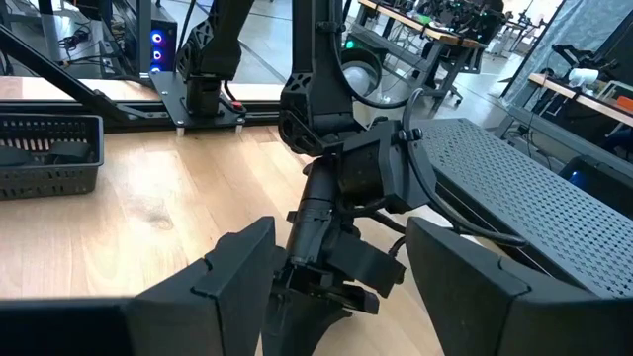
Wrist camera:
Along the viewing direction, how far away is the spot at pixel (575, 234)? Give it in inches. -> About 13.3 inches.
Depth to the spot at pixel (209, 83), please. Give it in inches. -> Maybe 21.1 inches.
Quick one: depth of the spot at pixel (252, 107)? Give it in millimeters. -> Its depth is about 666 millimeters.
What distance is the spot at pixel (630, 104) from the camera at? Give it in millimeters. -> About 2418 millimeters.
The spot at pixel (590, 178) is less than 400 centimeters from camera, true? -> yes
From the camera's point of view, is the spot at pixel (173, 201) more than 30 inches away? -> no
